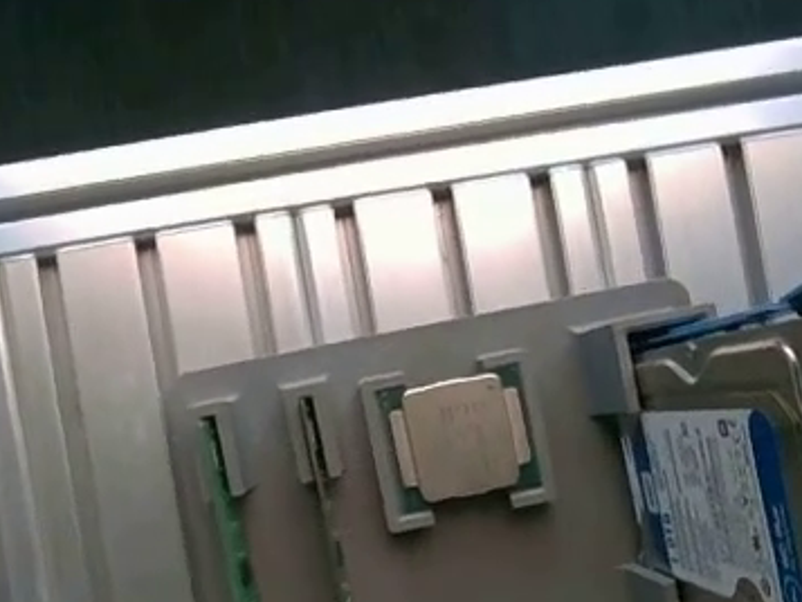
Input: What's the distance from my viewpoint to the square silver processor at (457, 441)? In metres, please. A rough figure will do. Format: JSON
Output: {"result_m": 0.33}
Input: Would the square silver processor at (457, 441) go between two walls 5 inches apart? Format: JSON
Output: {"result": true}
